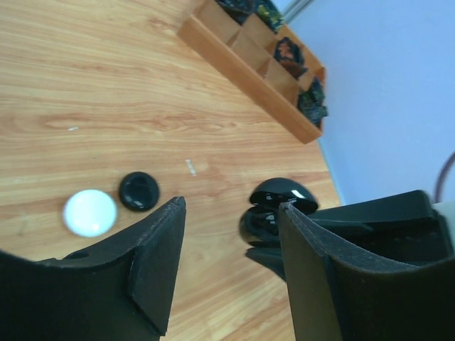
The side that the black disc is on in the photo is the left.
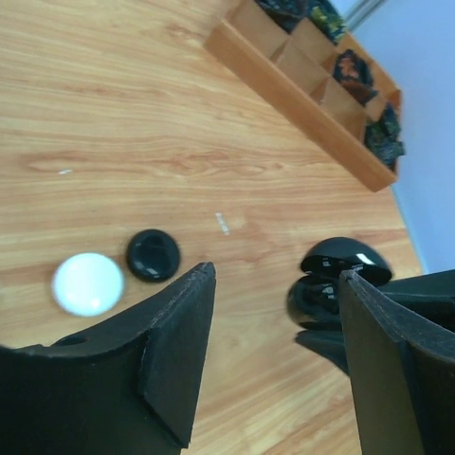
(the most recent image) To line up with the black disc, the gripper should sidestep left.
